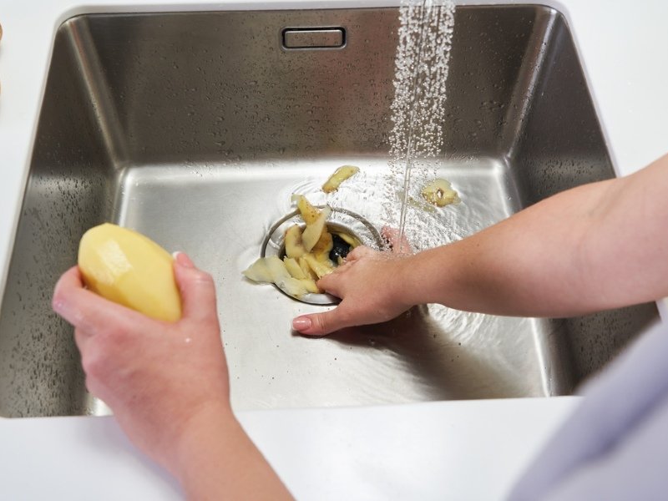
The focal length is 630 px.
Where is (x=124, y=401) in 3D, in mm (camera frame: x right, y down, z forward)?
(-136, 98, 409)

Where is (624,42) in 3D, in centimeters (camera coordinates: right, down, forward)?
(35, -25, 75)

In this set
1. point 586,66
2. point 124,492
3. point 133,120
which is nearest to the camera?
point 124,492

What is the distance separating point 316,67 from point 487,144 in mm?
278

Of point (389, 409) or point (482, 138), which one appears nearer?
point (389, 409)

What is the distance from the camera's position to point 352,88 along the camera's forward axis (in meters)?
0.89

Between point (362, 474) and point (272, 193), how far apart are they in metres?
0.54

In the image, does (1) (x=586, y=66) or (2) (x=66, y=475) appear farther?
(1) (x=586, y=66)

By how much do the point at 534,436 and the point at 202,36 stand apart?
629 millimetres

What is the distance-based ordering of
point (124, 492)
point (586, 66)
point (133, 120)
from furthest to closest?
point (133, 120)
point (586, 66)
point (124, 492)

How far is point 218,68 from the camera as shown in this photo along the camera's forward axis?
85 cm

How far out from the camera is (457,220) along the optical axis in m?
0.90

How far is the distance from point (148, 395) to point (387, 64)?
610 millimetres

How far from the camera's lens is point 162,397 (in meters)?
0.40

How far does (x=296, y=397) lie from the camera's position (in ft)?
2.47

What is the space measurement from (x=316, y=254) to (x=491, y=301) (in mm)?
317

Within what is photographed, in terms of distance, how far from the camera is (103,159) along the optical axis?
2.89 ft

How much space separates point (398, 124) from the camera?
36.6 inches

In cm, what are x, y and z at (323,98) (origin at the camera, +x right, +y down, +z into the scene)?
(-1, -22, 90)

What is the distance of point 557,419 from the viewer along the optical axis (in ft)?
1.60

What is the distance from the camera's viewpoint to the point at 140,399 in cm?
40

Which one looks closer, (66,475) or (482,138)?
(66,475)

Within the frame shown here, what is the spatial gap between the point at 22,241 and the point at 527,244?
49cm
